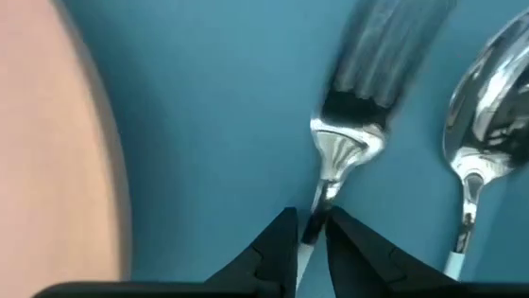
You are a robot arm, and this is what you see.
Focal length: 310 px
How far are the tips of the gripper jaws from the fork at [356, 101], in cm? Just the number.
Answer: 4.4
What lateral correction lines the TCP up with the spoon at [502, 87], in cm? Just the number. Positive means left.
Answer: -5.2
